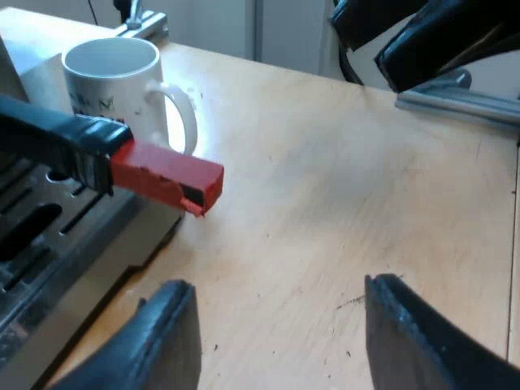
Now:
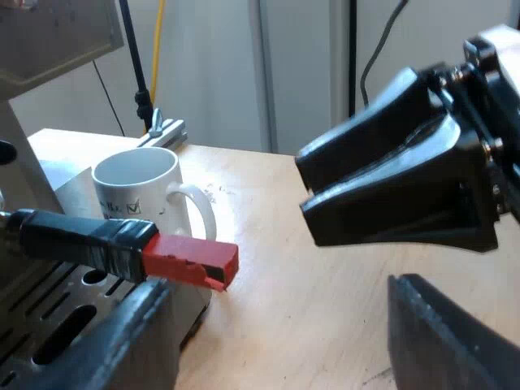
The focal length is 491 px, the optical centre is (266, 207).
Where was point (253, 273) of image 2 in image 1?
[233, 188]
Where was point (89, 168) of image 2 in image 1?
[59, 54]
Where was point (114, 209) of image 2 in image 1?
[84, 102]
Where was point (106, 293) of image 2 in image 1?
[73, 193]
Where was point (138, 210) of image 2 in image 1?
[112, 107]
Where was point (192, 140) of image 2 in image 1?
[173, 38]
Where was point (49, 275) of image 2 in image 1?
[10, 168]
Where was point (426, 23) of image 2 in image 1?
out of view
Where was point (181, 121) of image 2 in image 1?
[163, 15]
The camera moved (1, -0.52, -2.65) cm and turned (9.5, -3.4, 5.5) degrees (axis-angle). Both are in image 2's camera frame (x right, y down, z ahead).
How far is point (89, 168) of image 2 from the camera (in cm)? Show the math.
Match in image 1: (59, 54)
Lens distortion: small
With the camera's turn undone = (59, 54) rotated by (-9.5, 3.4, -5.5) degrees = (90, 160)
Parallax in y = 160 - 168 = -8 px, too small to triangulate
Depth ≈ 49.7 cm
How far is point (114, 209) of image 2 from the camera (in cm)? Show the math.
Match in image 1: (84, 102)
Lens distortion: small
With the camera's turn undone = (84, 102) rotated by (-9.5, 3.4, -5.5) degrees = (114, 202)
Parallax in y = 202 - 209 = -7 px, too small to triangulate
Depth ≈ 44.3 cm
